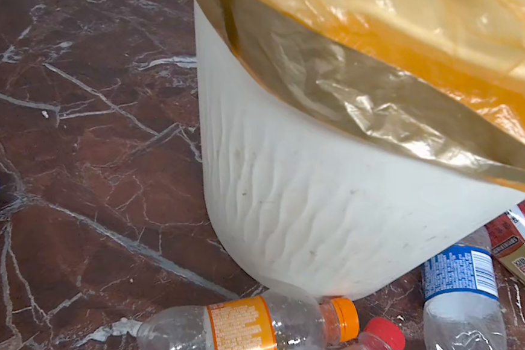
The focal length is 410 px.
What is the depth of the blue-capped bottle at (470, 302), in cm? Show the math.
Actual size ≈ 5.8 cm
Edges: (424, 311), (497, 298)
Size in the image = sqrt((497 - 424)^2 + (311 - 298)^2) = 74 px
Distance from the camera = focal length * actual size / size in the image = 410 * 5.8 / 74 = 32.1 cm
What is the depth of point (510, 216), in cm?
37.1
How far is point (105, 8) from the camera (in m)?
0.478
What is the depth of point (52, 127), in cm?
38.6
